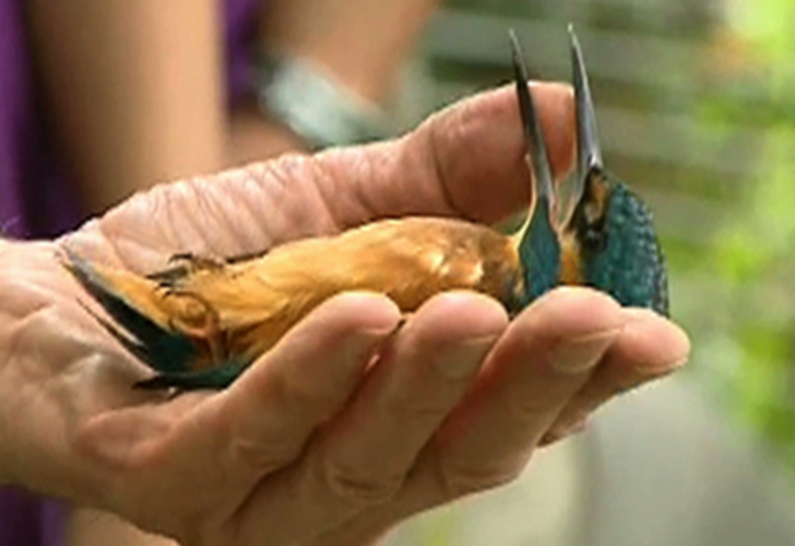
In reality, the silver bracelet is 21 millimetres wide.
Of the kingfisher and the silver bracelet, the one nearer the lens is the kingfisher.
